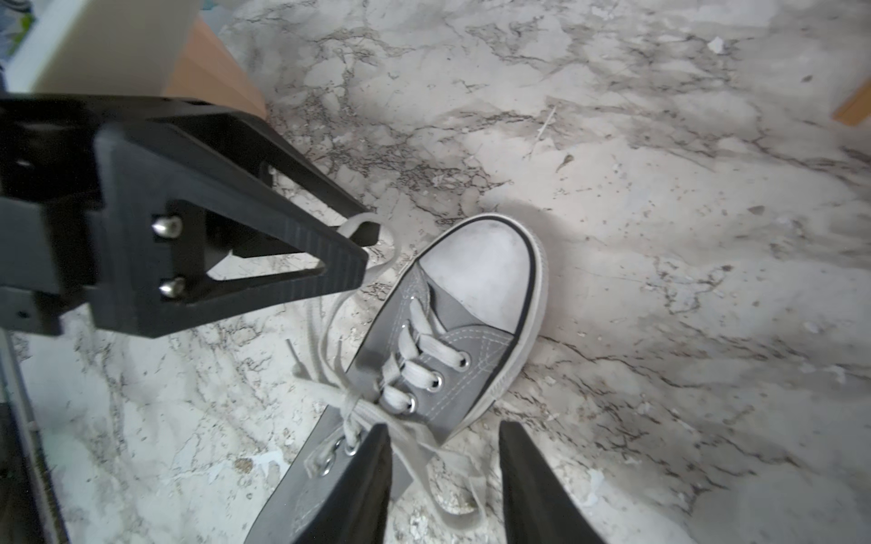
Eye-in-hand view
In the left-right direction, how far is the knot seen at (350, 404) from the fingers?
Left: 44 millimeters.
How far in front of the end effector tip, along its axis, is the knot seen at (350, 404)?
Roughly 45 millimeters.
